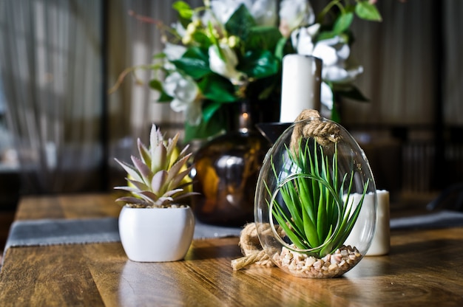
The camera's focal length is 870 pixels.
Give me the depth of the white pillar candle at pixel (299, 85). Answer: 42.3 inches.
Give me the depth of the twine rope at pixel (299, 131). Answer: 35.8 inches.
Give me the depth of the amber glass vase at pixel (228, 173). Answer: 48.8 inches.
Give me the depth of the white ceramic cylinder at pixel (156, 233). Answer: 38.7 inches.
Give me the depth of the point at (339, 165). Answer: 35.5 inches.
